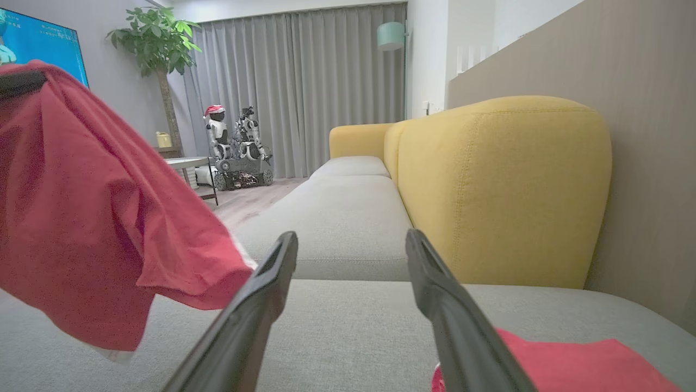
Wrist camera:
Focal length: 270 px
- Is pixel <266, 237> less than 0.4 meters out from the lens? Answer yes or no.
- no
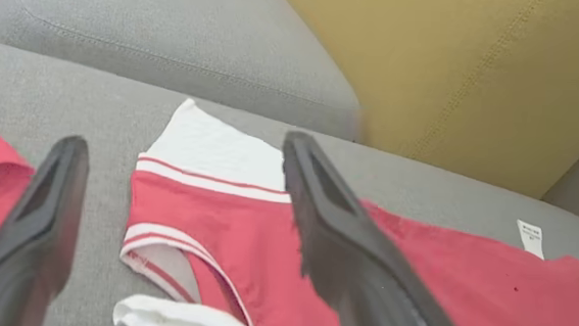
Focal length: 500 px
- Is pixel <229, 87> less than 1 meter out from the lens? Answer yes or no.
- yes
